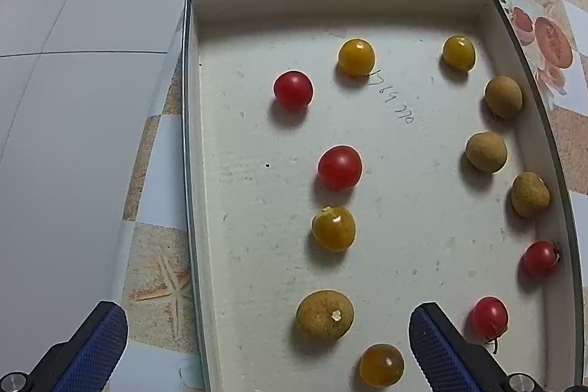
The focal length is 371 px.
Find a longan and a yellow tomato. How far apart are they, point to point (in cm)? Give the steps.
Longan: pixel (324, 314), depth ≈ 16.2 cm
Yellow tomato: pixel (380, 364), depth ≈ 16.2 cm
Difference across the image ≈ 4.1 cm
Depth difference = 16.2 − 16.2 = 0.0 cm
Distance = √(difference across the image² + depth difference²) = √(4.1² + 0.0²) = 4.1 cm
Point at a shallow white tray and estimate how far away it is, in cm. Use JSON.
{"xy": [415, 212], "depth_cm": 19.4}
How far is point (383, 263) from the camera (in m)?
0.189
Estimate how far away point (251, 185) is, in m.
0.200
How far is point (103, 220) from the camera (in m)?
0.793
